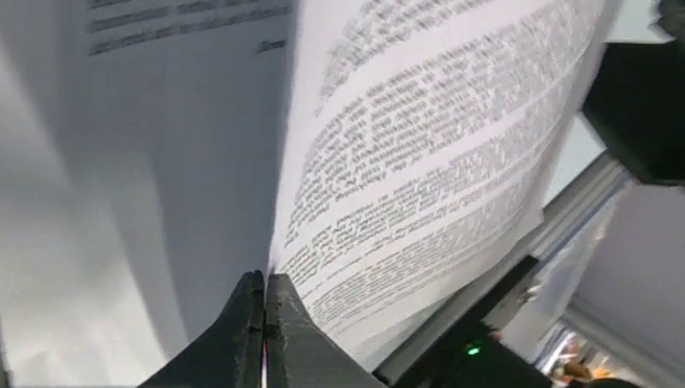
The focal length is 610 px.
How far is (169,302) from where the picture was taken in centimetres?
16.7

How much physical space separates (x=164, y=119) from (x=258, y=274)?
0.042 m

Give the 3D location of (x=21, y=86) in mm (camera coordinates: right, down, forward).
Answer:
(-57, -19, 103)

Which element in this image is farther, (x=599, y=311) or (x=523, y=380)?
(x=599, y=311)

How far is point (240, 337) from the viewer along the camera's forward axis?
0.098 m

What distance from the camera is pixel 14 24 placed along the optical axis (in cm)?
9.7

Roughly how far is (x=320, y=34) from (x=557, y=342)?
2.662 ft

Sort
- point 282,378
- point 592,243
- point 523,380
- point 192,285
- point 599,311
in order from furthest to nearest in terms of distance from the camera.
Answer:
point 599,311
point 592,243
point 523,380
point 192,285
point 282,378

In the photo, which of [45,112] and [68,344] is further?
[68,344]

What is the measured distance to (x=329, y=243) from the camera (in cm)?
17.2

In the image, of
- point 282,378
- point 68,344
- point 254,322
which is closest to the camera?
point 282,378

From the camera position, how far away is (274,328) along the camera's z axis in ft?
0.342

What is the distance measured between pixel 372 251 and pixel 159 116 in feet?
0.293

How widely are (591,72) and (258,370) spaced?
24.1 centimetres

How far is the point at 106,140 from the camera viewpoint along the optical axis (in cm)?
12.3

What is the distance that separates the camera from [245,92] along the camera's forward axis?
5.82 inches

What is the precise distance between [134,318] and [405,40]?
0.332 ft

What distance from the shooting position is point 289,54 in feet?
0.499

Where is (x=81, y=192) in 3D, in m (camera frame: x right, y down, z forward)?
(-0.056, 0.000, 0.124)

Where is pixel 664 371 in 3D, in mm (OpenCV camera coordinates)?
(366, 205, 734)

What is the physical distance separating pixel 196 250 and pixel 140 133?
4.6 cm

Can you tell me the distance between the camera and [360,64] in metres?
0.143

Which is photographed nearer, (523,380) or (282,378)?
(282,378)
